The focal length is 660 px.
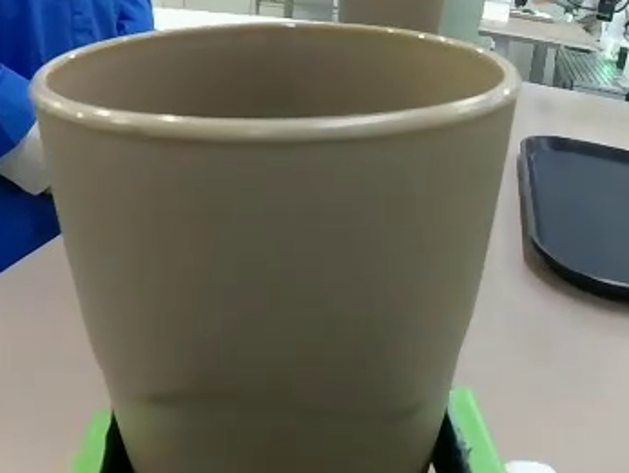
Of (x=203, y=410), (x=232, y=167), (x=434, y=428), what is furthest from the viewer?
(x=434, y=428)

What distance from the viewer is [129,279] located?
0.078 meters

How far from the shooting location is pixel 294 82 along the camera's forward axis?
0.129m

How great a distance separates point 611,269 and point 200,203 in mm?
405

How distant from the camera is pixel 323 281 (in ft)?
0.246

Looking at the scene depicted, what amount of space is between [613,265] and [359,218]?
1.306 feet

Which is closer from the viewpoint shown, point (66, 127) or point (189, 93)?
point (66, 127)

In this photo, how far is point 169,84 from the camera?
12.0 centimetres

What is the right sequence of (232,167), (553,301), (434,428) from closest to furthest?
(232,167)
(434,428)
(553,301)

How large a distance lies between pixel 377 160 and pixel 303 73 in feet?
0.213

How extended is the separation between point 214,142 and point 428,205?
0.085ft

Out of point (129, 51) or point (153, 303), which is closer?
point (153, 303)

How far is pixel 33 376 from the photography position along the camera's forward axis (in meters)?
0.273

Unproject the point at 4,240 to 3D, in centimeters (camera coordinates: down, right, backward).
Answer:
(0.5, -28.2, -55.4)

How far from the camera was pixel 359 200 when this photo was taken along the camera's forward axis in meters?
0.071

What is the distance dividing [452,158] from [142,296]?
41 millimetres

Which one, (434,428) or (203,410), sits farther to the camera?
(434,428)

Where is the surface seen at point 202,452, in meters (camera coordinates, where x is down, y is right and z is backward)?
(0.032, -0.016, -0.092)

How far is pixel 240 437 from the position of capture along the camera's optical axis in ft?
0.291

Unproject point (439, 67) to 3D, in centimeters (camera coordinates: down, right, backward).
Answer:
(-3.0, 2.3, -11.5)

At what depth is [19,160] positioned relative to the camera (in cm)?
52.0

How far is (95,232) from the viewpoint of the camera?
0.255ft

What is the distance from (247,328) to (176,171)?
0.021m
